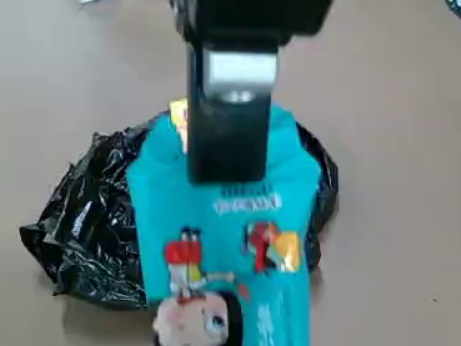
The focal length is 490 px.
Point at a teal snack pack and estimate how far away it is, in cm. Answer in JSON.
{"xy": [220, 245], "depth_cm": 14.6}
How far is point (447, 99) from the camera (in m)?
0.749
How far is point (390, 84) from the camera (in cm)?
76.7
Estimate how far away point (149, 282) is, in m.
0.145
